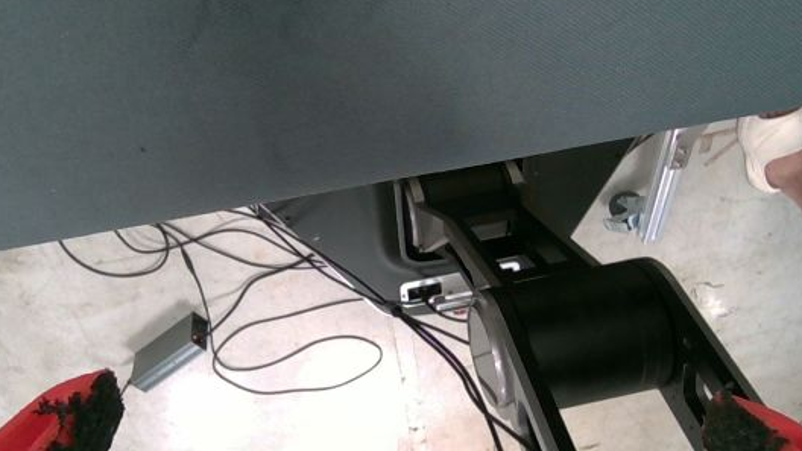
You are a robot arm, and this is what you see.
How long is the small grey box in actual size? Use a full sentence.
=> Based on the photo, the length of the small grey box is estimated at 0.23 m.
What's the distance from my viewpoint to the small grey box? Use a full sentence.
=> The estimated depth of the small grey box from the camera is 1.33 m.
